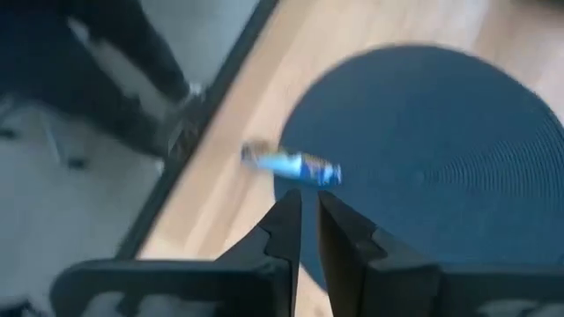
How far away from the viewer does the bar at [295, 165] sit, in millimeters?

352 mm

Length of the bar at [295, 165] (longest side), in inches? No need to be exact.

5 in

